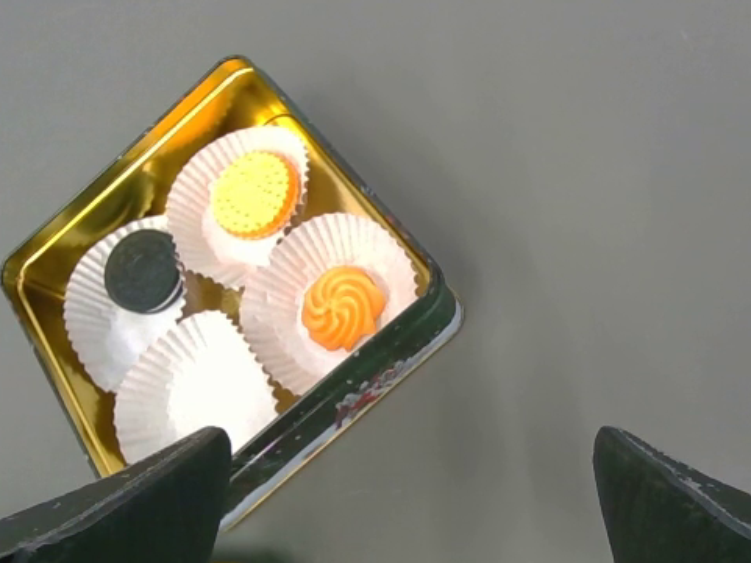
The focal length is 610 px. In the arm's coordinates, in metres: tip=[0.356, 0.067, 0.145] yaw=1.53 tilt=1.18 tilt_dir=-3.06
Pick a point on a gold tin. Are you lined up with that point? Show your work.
Gold tin: pixel (236, 95)
Spot straight below the gripper: (501, 485)
Offset right in the image ≈ -0.123 m
Offset up in the image ≈ 0.196 m
Image right, in the arm's axes = (cos(yaw), sin(yaw)) = (cos(1.53), sin(1.53)) = (0.041, 0.999)
Image up, in the arm's axes = (-sin(yaw), cos(yaw)) = (-0.999, 0.041)
Move = offset right × image right + offset up × image up = -0.123 × (0.041, 0.999) + 0.196 × (-0.999, 0.041) = (-0.201, -0.115) m
New position = tip + move = (0.356, 0.067) + (-0.201, -0.115) = (0.155, -0.048) m
Length of the move = √((-0.201)² + (-0.115)²) = 0.232 m
Lined up (within 0.02 m)? 0.232 ≥ 0.02, so no
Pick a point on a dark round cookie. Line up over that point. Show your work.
Dark round cookie: pixel (142, 283)
Spot straight below the gripper: (501, 485)
Offset right in the image ≈ -0.188 m
Offset up in the image ≈ 0.109 m
Image right, in the arm's axes = (cos(yaw), sin(yaw)) = (cos(1.53), sin(1.53)) = (0.041, 0.999)
Image up, in the arm's axes = (-sin(yaw), cos(yaw)) = (-0.999, 0.041)
Move = offset right × image right + offset up × image up = -0.188 × (0.041, 0.999) + 0.109 × (-0.999, 0.041) = (-0.117, -0.183) m
New position = tip + move = (0.356, 0.067) + (-0.117, -0.183) = (0.239, -0.116) m
Length of the move = √((-0.117)² + (-0.183)²) = 0.217 m
Lined up before the move (within 0.02 m)? 0.217 ≥ 0.02, so no
